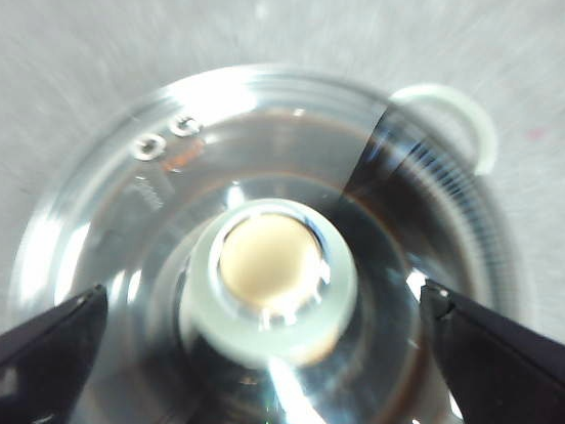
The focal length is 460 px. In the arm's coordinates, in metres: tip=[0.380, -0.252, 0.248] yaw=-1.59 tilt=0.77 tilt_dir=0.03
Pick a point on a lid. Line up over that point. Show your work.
Lid: pixel (113, 212)
Going straight down, the gripper lands at: (270, 323)
Offset right in the picture ≈ -0.088 m
Offset up in the picture ≈ 0.069 m
Picture right, in the arm's axes = (cos(yaw), sin(yaw)) = (cos(-1.59), sin(-1.59)) = (-0.019, -1.000)
Picture up, in the arm's axes = (-sin(yaw), cos(yaw)) = (1.000, -0.019)
Move = offset right · picture right + offset up · picture up = -0.088 · (-0.019, -1.000) + 0.069 · (1.000, -0.019) = (0.071, 0.087) m
New position = tip + move = (0.380, -0.252) + (0.071, 0.087) = (0.451, -0.165) m
Length of the move = √(0.071² + 0.087²) = 0.112 m
Already lined up (within 0.02 m)? 0.112 ≥ 0.02, so no
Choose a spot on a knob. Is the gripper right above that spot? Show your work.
Knob: pixel (267, 284)
Going straight down, the gripper lands at: (270, 323)
Offset right in the picture ≈ -0.001 m
Offset up in the picture ≈ 0.013 m
Picture right, in the arm's axes = (cos(yaw), sin(yaw)) = (cos(-1.59), sin(-1.59)) = (-0.019, -1.000)
Picture up, in the arm's axes = (-sin(yaw), cos(yaw)) = (1.000, -0.019)
Move = offset right · picture right + offset up · picture up = -0.001 · (-0.019, -1.000) + 0.013 · (1.000, -0.019) = (0.013, 0.001) m
New position = tip + move = (0.380, -0.252) + (0.013, 0.001) = (0.393, -0.251) m
Length of the move = √(0.013² + 0.001²) = 0.013 m
Lined up (within 0.02 m)? 0.013 < 0.02, so yes
